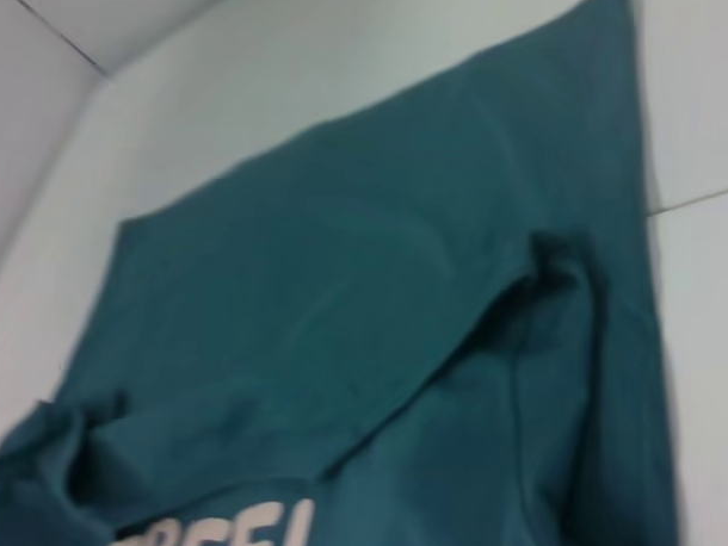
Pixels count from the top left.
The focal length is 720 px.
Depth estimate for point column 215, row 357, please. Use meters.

0.524

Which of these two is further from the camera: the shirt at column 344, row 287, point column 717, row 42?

shirt at column 344, row 287

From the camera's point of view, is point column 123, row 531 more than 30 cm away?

yes

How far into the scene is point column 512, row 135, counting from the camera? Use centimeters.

46.1

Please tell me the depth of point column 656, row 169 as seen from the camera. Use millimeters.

374

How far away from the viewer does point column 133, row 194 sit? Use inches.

32.3

